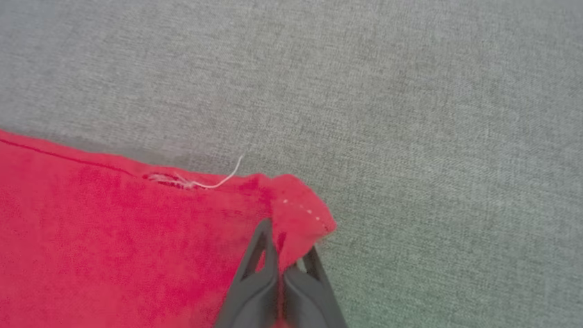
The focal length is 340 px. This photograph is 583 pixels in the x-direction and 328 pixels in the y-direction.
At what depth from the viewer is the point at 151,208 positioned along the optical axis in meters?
0.133

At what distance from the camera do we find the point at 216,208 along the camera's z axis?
5.21 inches

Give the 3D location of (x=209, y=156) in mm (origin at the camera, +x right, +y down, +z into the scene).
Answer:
(-36, -3, 149)

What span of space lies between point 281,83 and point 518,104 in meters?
0.107

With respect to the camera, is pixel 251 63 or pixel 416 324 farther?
pixel 251 63

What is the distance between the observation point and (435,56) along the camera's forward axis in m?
0.166

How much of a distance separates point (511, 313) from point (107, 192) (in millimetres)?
164

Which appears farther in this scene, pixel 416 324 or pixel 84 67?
pixel 84 67

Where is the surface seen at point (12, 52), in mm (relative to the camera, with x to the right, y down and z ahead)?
(-146, -59, 170)

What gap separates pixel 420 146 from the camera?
15.0 cm

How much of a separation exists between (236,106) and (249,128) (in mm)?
13

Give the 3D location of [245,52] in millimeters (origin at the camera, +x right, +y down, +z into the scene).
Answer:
(-23, -54, 167)

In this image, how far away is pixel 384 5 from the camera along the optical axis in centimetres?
17.8

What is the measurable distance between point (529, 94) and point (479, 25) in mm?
42

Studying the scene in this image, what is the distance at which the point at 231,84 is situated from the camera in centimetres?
16.1

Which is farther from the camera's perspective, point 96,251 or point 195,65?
point 195,65

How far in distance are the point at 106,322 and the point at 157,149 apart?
0.071m

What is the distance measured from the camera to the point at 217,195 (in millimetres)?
134

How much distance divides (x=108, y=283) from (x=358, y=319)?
0.095m

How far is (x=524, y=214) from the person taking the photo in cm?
14.1

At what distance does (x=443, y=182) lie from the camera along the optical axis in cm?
14.5
